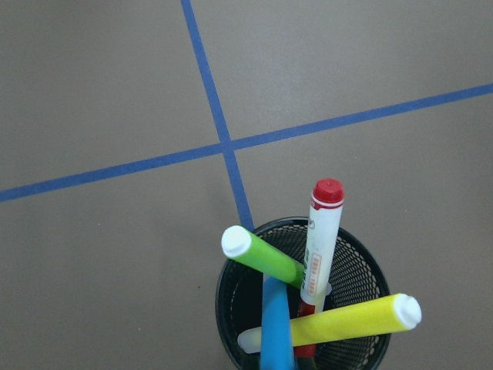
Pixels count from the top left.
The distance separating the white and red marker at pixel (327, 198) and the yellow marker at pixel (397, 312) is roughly 5.3 centimetres.
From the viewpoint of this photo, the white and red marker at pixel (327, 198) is 14.5 centimetres away.
